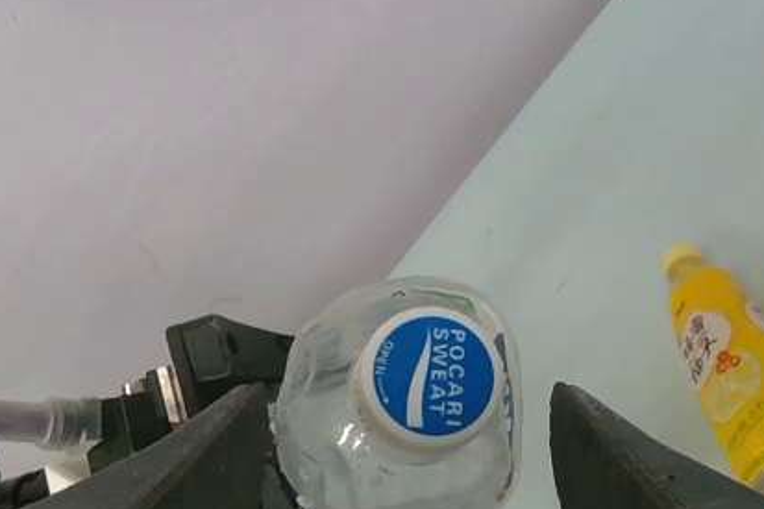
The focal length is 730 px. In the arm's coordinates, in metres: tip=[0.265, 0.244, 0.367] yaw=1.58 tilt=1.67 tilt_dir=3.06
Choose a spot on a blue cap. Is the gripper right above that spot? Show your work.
Blue cap: pixel (428, 369)
Spot straight below the gripper: (413, 403)
Error right in the picture ≈ 0.005 m
Error up in the picture ≈ 0.005 m
Picture right, in the arm's axes = (cos(yaw), sin(yaw)) = (cos(1.58), sin(1.58)) = (-0.009, 1.000)
Picture up, in the arm's axes = (-sin(yaw), cos(yaw)) = (-1.000, -0.009)
Move = error right · picture right + error up · picture up = 0.005 · (-0.009, 1.000) + 0.005 · (-1.000, -0.009) = (-0.005, 0.005) m
Goal = tip + move = (0.265, 0.244) + (-0.005, 0.005) = (0.260, 0.249) m
Distance to move = √((-0.005)² + 0.005²) = 0.007 m
Lined up (within 0.02 m)? 0.007 < 0.02, so yes
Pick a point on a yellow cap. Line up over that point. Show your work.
Yellow cap: pixel (683, 252)
Spot straight below the gripper: (413, 403)
Error right in the picture ≈ 0.017 m
Error up in the picture ≈ 0.329 m
Picture right, in the arm's axes = (cos(yaw), sin(yaw)) = (cos(1.58), sin(1.58)) = (-0.009, 1.000)
Picture up, in the arm's axes = (-sin(yaw), cos(yaw)) = (-1.000, -0.009)
Move = error right · picture right + error up · picture up = 0.017 · (-0.009, 1.000) + 0.329 · (-1.000, -0.009) = (-0.329, 0.014) m
Goal = tip + move = (0.265, 0.244) + (-0.329, 0.014) = (-0.064, 0.258) m
Distance to move = √((-0.329)² + 0.014²) = 0.329 m
Lined up already (within 0.02 m)? 0.329 ≥ 0.02, so no
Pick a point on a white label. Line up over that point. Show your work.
White label: pixel (707, 332)
Spot straight below the gripper: (413, 403)
Error right in the picture ≈ 0.014 m
Error up in the picture ≈ 0.229 m
Picture right, in the arm's axes = (cos(yaw), sin(yaw)) = (cos(1.58), sin(1.58)) = (-0.009, 1.000)
Picture up, in the arm's axes = (-sin(yaw), cos(yaw)) = (-1.000, -0.009)
Move = error right · picture right + error up · picture up = 0.014 · (-0.009, 1.000) + 0.229 · (-1.000, -0.009) = (-0.229, 0.012) m
Goal = tip + move = (0.265, 0.244) + (-0.229, 0.012) = (0.036, 0.256) m
Distance to move = √((-0.229)² + 0.012²) = 0.229 m
Lined up already (within 0.02 m)? 0.229 ≥ 0.02, so no
